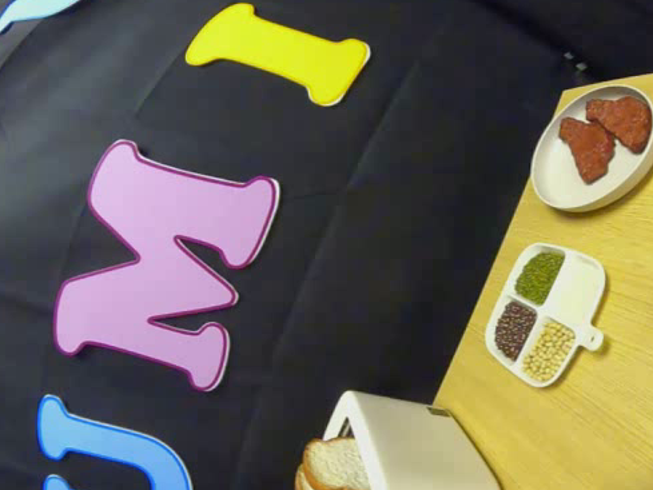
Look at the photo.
Query: I need the depth offset of the spot at x=474, y=106 relative to the holder at x=411, y=467, please.
Result: 36.0cm.
Query: How far back from the lens is the spot at x=166, y=446?
Result: 60.7cm.
Query: Under 150cm from the camera, the spot at x=98, y=353?
Result: Yep.
